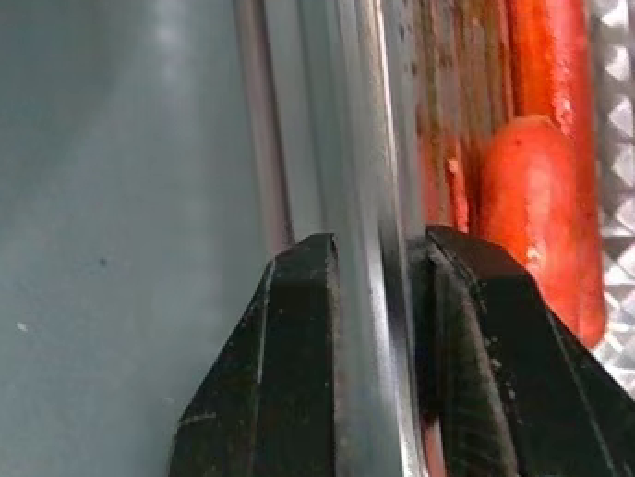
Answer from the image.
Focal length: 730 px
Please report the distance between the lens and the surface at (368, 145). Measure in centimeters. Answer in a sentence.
Looking through the camera, the surface at (368, 145) is about 9.0 cm away.

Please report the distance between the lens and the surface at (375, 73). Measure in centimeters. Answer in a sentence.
Looking through the camera, the surface at (375, 73) is about 8.8 cm away.

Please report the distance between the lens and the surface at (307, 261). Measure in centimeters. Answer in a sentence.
Looking through the camera, the surface at (307, 261) is about 8.2 cm away.

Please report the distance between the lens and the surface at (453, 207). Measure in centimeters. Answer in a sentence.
Looking through the camera, the surface at (453, 207) is about 12.0 cm away.

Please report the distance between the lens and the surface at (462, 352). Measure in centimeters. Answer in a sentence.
Looking through the camera, the surface at (462, 352) is about 7.6 cm away.

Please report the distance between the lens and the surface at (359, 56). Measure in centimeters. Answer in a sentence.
Looking through the camera, the surface at (359, 56) is about 8.8 cm away.

